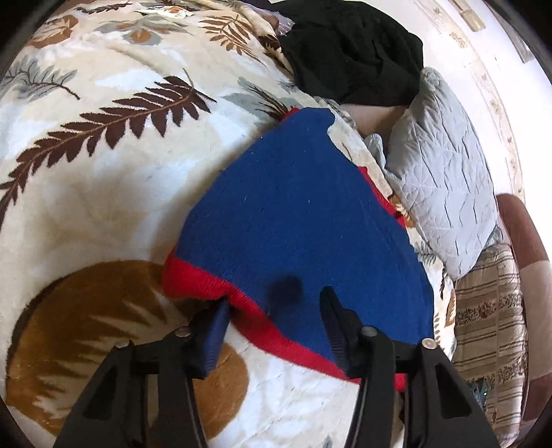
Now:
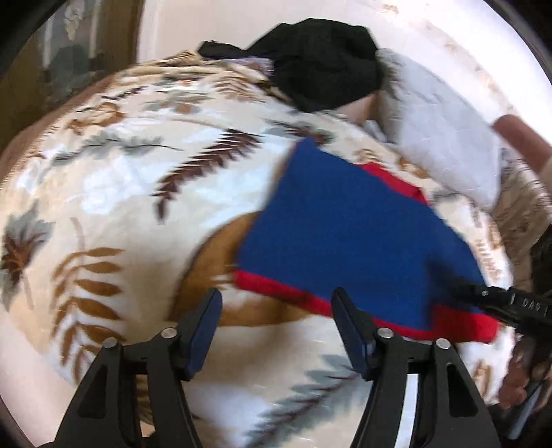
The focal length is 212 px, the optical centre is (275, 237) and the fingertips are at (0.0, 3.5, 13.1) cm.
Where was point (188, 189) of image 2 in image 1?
[35, 183]
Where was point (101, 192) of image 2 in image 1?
out of view
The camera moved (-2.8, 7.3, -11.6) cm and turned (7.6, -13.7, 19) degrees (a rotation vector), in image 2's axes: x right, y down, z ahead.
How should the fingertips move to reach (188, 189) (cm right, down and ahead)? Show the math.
In image 1: (35, 183)
Lens distortion: too large to triangulate
Depth ≈ 20.7 cm
Right of the camera ≈ -9.2 cm
Down from the camera ≈ -5.1 cm
From the fingertips = (right, down, depth) − fingertips = (-9.2, -5.1, 20.7) − (0.0, 3.5, 13.1) = (-9.2, -8.6, 7.6) cm
Between the fingers? no
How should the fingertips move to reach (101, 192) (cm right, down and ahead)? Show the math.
In image 1: out of view, so can't triangulate
Depth ≈ 16.8 cm
Right of the camera ≈ -18.7 cm
Down from the camera ≈ -4.9 cm
From the fingertips = (right, down, depth) − fingertips = (-18.7, -4.9, 16.8) − (0.0, 3.5, 13.1) = (-18.7, -8.4, 3.7) cm
Between the fingers? no
